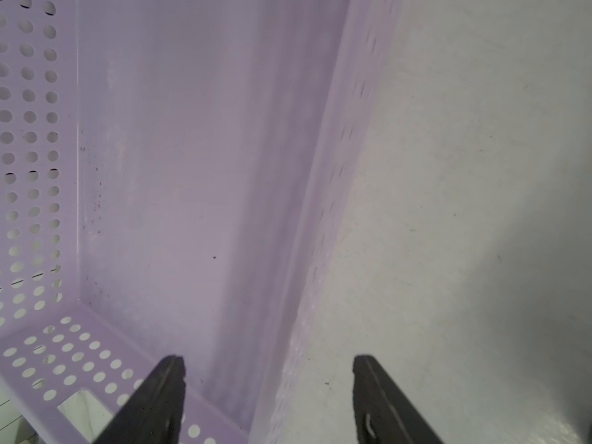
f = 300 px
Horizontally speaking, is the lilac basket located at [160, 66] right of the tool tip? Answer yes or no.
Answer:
No.
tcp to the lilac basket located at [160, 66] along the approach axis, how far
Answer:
Approx. 145 millimetres.
